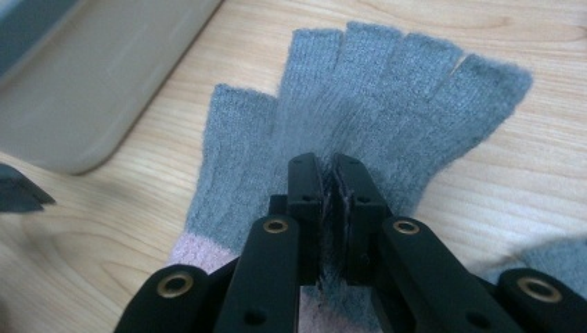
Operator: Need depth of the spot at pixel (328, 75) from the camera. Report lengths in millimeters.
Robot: 108 mm
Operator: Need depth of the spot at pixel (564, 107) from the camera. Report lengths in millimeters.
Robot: 157 mm
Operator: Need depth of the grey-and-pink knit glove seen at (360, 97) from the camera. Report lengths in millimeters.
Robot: 102 mm
